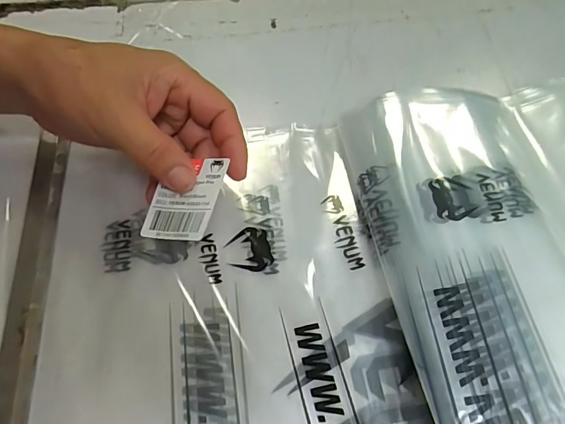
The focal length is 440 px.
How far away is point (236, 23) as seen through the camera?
389mm

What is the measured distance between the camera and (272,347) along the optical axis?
10.36 inches

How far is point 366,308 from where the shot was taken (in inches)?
10.88

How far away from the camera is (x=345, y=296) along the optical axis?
0.279 metres

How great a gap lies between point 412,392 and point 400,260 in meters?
0.076

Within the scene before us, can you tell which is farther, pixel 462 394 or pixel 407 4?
pixel 407 4

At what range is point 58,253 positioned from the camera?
0.282 meters

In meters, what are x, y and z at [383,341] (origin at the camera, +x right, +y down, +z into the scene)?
(0.062, 0.079, 0.268)

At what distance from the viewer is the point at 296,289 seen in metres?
0.279

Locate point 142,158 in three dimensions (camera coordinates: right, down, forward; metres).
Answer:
(-0.081, -0.031, 0.252)

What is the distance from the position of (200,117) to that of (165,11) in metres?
0.179

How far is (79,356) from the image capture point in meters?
0.254

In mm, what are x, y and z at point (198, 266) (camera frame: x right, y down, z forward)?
(-55, 36, 285)

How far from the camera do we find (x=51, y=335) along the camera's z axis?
0.849ft

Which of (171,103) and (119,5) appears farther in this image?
(119,5)

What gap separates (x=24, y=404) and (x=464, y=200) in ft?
0.928

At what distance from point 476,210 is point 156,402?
224 millimetres

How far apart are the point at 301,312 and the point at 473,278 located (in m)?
0.103

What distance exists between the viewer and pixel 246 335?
0.266 m

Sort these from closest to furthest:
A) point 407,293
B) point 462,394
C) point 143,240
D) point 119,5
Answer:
point 462,394 < point 407,293 < point 143,240 < point 119,5

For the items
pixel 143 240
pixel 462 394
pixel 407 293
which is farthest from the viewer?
pixel 143 240

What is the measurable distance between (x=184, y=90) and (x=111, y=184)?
0.318 ft
